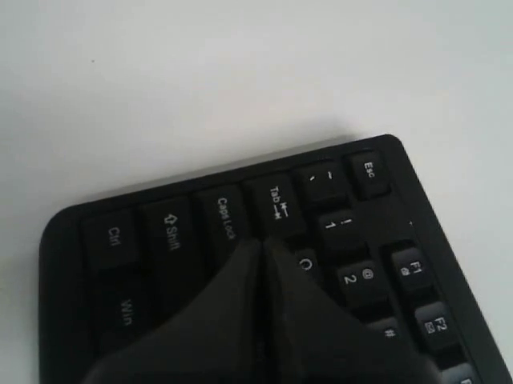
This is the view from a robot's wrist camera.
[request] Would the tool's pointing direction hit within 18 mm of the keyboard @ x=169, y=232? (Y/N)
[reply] N
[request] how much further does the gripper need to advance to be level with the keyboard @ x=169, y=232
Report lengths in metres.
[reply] It's 0.019 m.
